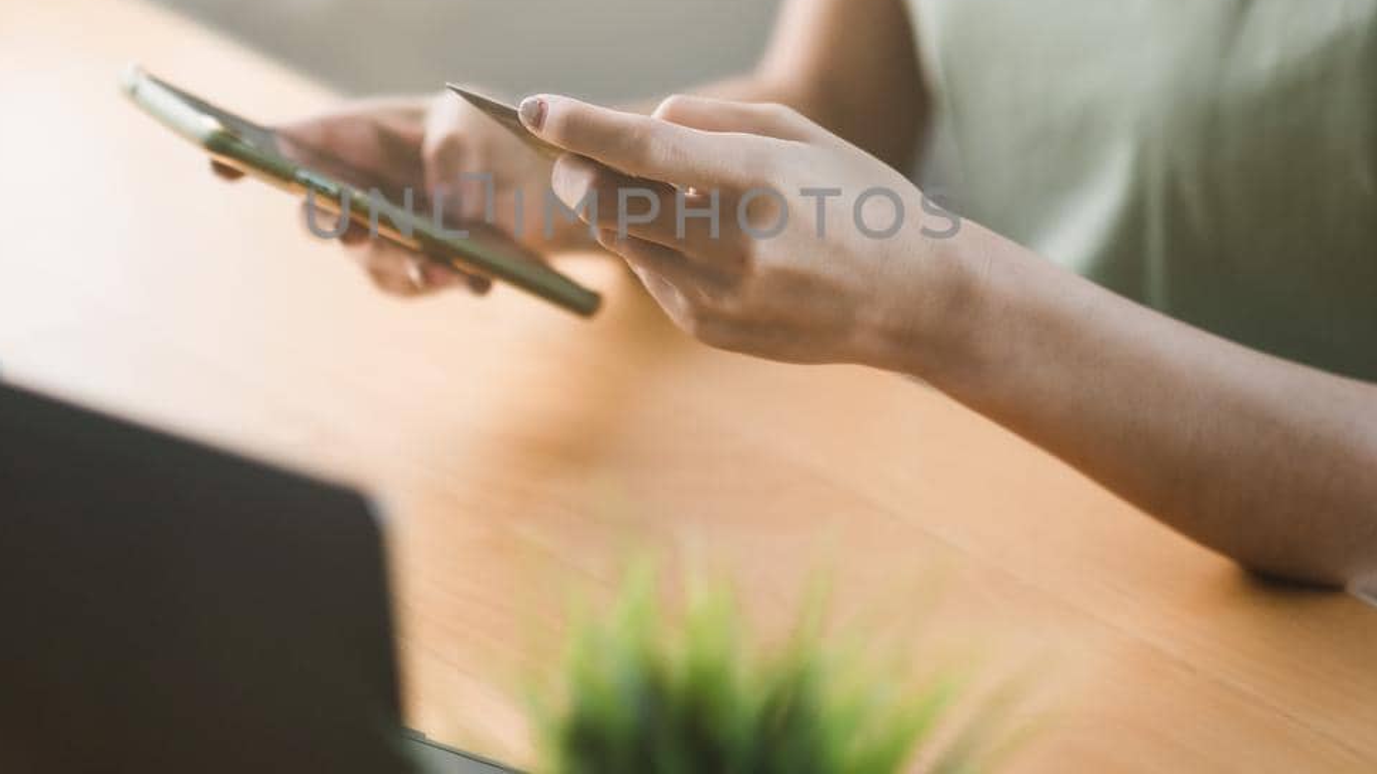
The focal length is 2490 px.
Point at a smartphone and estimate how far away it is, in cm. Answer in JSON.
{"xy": [347, 193], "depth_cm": 67.8}
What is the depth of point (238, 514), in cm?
41.5
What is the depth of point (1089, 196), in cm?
80.8
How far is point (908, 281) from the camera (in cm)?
60.9
